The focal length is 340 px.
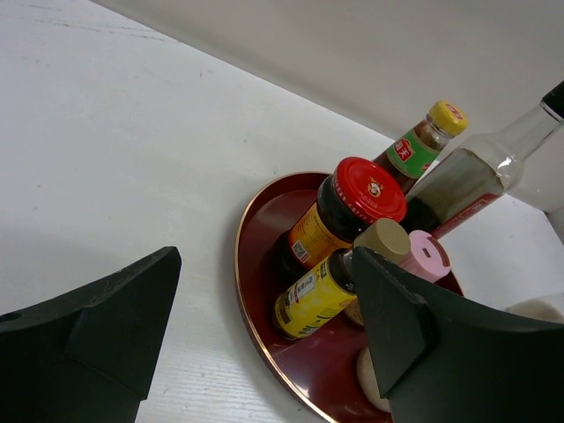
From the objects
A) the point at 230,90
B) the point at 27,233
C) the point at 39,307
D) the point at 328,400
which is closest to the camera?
the point at 39,307

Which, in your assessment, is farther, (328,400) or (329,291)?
(328,400)

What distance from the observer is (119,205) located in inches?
12.64

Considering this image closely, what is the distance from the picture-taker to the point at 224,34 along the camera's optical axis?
1.819ft

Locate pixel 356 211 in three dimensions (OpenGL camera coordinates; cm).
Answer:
(5.9, 0.3, -25.3)

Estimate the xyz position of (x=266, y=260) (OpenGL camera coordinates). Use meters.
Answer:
(-0.009, -0.045, -0.354)

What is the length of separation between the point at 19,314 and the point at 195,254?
0.250 metres

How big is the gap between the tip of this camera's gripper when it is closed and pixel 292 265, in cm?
17.9

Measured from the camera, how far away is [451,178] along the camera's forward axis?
34.1 cm

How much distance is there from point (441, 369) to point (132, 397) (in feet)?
0.287

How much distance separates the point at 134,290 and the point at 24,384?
0.143ft

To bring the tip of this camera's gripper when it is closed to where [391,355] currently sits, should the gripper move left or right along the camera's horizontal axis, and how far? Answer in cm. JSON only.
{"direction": "right", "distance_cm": 3.9}

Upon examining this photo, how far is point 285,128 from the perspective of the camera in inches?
20.25

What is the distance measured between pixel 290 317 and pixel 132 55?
403mm

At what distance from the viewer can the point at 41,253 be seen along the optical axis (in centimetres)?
26.7

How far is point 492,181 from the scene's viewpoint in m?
0.318

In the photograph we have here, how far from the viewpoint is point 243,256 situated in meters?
0.345

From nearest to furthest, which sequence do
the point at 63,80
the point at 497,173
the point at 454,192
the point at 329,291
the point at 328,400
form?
the point at 329,291 < the point at 328,400 < the point at 497,173 < the point at 454,192 < the point at 63,80

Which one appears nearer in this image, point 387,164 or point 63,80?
point 387,164

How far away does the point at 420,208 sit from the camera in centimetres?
36.8

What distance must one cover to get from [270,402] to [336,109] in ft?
1.704

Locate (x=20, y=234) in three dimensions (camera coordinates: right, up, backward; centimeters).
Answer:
(-20.2, -1.5, -26.9)

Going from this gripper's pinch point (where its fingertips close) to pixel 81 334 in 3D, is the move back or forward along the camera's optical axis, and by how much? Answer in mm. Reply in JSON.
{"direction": "back", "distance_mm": 73}

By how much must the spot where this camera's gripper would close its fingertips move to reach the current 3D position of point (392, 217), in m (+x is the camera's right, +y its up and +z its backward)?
(0.093, 0.016, -0.110)

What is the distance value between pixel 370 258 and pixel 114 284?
0.085 metres

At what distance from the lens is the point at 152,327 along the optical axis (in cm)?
11.9

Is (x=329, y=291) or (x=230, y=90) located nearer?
(x=329, y=291)
